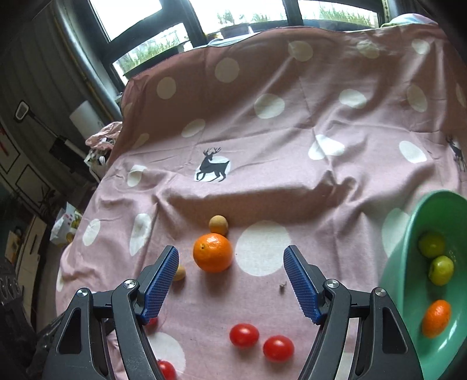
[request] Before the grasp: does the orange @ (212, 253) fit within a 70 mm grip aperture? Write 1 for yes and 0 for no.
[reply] 1
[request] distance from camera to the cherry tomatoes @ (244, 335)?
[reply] 13.2 cm
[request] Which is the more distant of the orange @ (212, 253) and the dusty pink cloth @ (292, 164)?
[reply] the dusty pink cloth
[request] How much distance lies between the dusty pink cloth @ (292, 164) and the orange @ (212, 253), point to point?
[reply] 17.2 cm
